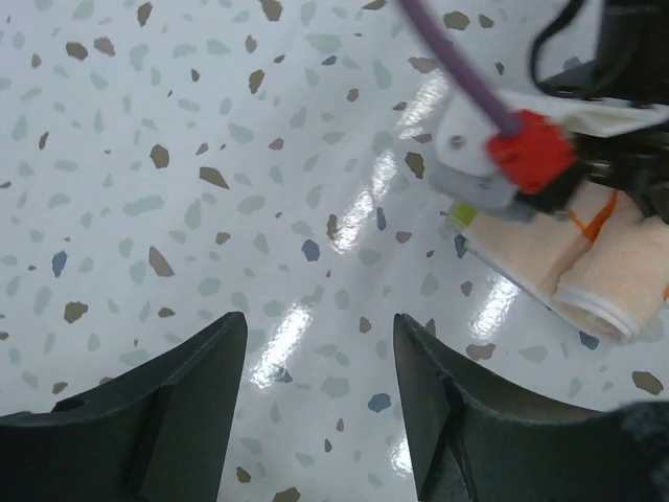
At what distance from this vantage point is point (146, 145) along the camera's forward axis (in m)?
0.303

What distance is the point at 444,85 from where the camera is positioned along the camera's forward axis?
291 mm

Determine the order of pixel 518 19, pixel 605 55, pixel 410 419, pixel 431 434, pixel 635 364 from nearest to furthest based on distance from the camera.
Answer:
pixel 431 434
pixel 410 419
pixel 605 55
pixel 635 364
pixel 518 19

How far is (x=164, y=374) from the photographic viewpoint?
0.289 ft

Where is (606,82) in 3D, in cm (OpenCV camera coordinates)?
(11.2, -7.3, 17.0)

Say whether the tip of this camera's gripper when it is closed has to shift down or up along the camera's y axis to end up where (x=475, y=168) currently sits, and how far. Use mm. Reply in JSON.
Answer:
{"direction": "up", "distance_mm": 56}

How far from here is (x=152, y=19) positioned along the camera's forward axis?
31.1cm

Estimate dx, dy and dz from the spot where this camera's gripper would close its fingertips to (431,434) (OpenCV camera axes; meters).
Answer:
(0.029, 0.017, -0.056)

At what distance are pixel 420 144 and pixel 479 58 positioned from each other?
3.02 inches

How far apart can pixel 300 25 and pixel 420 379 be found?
288 millimetres

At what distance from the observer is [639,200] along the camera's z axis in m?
0.232

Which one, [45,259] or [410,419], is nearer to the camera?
[410,419]

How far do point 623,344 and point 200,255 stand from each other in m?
0.295

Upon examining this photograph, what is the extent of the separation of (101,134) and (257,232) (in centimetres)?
14.4

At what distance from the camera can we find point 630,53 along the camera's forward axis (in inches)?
6.33

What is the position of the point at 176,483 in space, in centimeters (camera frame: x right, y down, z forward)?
(-3.4, 4.8, 8.4)

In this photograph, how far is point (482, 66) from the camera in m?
0.290

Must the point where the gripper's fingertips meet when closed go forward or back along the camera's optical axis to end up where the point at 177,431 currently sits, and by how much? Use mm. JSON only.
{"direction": "back", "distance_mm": 64}

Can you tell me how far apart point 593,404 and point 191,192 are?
31.3 cm

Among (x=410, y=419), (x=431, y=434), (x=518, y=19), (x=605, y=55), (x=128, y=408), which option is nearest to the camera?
(x=128, y=408)

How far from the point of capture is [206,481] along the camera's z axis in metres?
0.103

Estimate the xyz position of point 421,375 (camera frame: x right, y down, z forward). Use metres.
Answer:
(0.020, 0.031, 0.102)

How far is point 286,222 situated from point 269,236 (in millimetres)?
16

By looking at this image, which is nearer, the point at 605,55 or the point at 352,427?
the point at 605,55

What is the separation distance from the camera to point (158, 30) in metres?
0.310

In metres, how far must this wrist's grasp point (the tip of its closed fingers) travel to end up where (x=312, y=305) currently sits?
0.137
